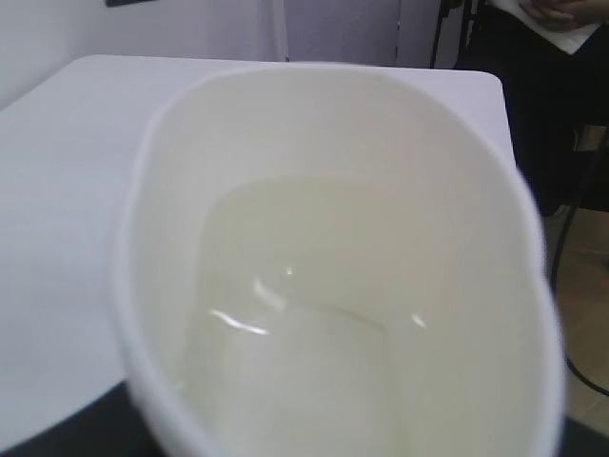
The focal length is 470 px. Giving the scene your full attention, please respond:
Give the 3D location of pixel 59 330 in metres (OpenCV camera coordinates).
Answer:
(-0.168, 0.081, 0.324)

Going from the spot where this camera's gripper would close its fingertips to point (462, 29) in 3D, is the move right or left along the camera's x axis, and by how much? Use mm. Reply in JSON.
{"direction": "right", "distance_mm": 486}

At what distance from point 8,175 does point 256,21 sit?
3.772 feet

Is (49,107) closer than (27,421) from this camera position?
No

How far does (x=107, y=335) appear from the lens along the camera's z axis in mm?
319

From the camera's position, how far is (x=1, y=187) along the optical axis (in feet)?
1.518

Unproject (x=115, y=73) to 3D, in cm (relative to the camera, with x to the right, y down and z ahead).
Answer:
(-26.5, -19.5, 66.1)

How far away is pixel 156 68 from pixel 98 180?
0.882 ft

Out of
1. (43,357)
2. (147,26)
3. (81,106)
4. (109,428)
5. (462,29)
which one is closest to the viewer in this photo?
(109,428)

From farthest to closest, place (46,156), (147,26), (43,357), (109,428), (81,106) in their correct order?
(147,26) > (81,106) > (46,156) > (43,357) > (109,428)

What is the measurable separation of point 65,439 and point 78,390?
0.257 metres

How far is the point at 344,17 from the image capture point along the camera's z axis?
5.829ft

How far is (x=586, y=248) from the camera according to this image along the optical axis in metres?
1.431

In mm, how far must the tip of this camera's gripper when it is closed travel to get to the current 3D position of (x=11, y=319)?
303

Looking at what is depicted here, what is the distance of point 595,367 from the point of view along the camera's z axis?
3.743ft

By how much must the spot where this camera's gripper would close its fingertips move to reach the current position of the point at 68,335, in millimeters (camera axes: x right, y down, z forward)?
(-162, 51, 200)

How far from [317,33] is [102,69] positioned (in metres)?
1.277

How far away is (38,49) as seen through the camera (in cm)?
65.2

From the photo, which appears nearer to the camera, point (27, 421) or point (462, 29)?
point (27, 421)

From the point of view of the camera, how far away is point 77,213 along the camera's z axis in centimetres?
42.4

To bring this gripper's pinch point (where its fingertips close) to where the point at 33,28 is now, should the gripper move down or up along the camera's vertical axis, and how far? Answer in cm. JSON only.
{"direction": "up", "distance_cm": 28.1}

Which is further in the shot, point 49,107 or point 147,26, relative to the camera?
point 147,26

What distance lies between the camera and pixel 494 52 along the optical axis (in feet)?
3.952

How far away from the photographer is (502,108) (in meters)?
0.527

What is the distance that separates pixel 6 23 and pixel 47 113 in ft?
0.436

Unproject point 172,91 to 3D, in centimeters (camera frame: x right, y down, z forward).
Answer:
(-17.0, -15.7, 60.8)

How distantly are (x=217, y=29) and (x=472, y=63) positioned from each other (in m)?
0.698
